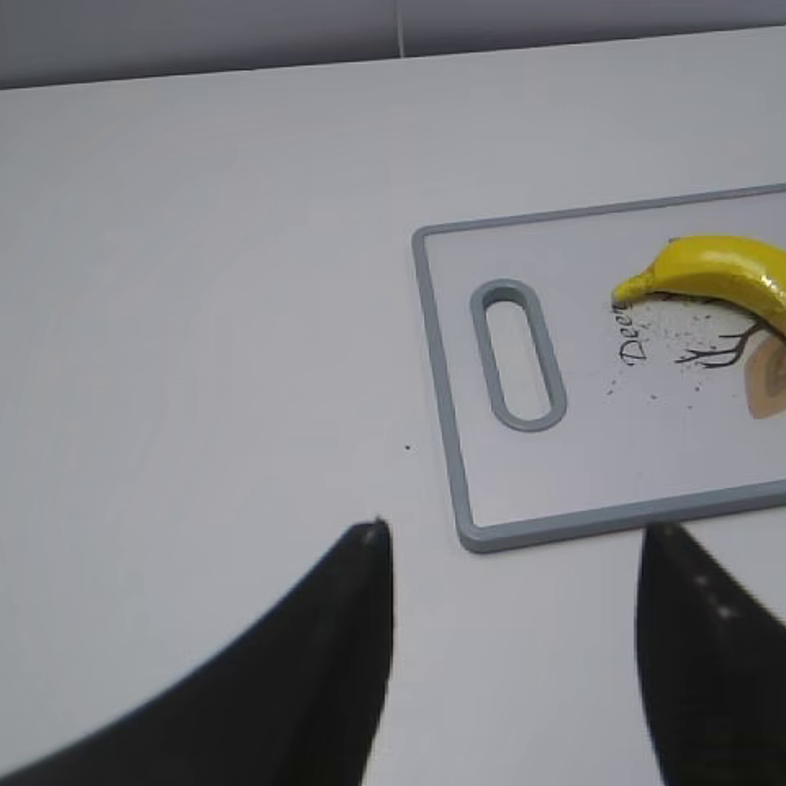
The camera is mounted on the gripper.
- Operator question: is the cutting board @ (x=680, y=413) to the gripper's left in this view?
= No.
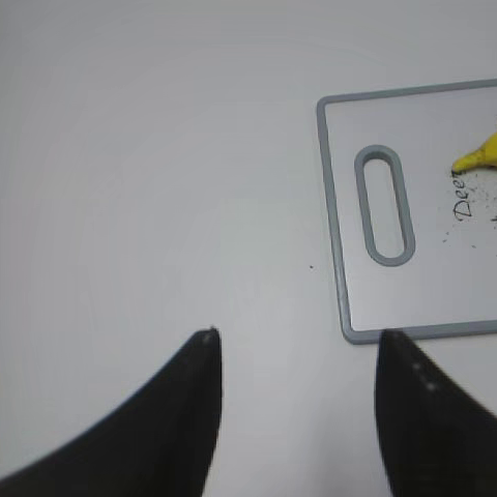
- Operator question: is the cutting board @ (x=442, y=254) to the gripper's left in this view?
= No.
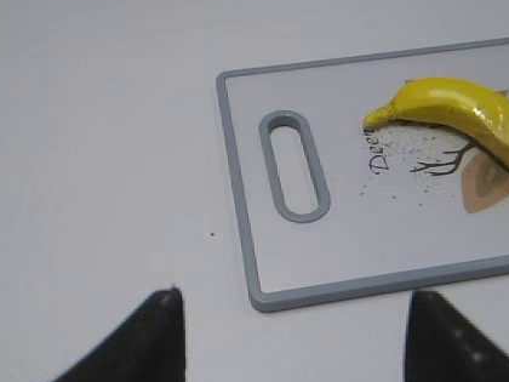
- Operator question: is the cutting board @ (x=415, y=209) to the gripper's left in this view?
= No.
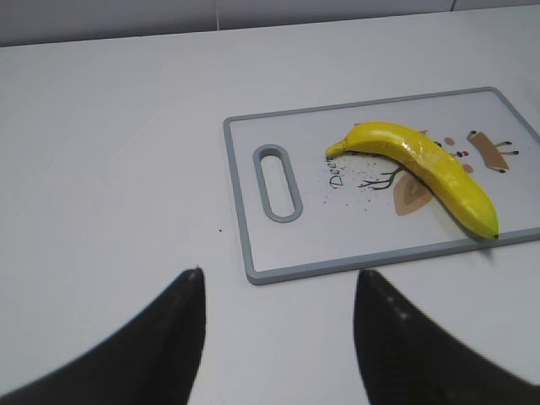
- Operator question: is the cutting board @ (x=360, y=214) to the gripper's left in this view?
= No.
